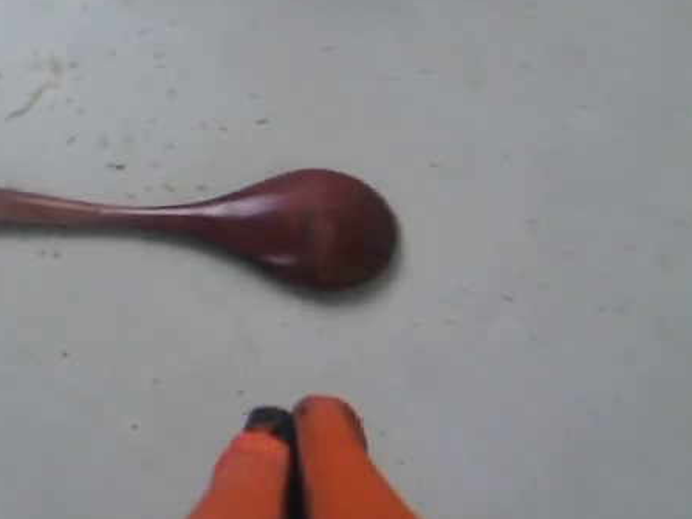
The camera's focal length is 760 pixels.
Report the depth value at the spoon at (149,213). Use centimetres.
Around 25.5 cm
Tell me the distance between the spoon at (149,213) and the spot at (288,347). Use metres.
Around 0.066 m
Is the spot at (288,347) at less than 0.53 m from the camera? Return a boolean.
True
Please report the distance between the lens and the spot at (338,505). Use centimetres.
Around 8.7 cm
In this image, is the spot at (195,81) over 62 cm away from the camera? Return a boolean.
False
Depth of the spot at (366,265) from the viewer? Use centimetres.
Around 25.3 cm
